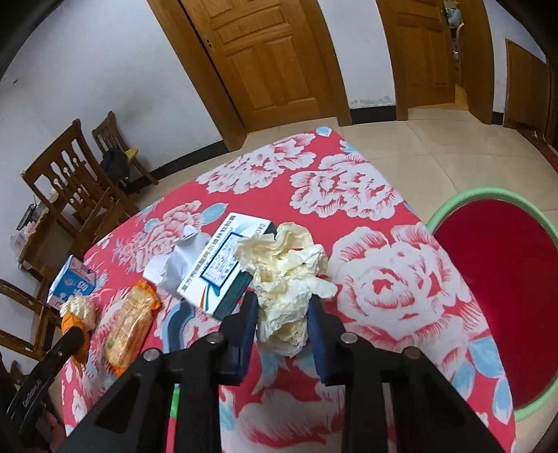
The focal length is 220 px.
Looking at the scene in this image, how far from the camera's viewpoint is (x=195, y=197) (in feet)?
0.952

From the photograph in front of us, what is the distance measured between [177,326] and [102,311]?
17.6cm

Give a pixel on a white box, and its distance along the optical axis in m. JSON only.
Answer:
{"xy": [227, 266], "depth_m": 0.161}

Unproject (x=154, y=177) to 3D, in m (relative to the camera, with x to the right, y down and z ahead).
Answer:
(-1.280, -0.524, 1.929)

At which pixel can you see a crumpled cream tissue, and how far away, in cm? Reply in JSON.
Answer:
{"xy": [287, 280], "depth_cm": 12.1}

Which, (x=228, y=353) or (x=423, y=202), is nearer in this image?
(x=228, y=353)

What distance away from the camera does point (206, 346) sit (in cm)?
6.9

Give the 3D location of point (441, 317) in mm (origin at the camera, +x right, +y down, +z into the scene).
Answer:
(104, 56, 99)

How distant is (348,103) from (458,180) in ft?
2.920

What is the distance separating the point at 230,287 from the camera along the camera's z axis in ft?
0.491

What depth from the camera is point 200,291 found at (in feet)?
0.506

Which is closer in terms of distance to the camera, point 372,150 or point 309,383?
point 309,383

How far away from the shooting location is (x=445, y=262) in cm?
12.0

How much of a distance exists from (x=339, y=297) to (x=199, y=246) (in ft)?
0.412

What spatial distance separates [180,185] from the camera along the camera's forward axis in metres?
1.661

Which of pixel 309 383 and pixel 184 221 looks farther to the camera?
pixel 184 221

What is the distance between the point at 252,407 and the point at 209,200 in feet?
0.774

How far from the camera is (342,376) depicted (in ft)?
0.200

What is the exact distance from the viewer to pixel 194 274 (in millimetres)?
167
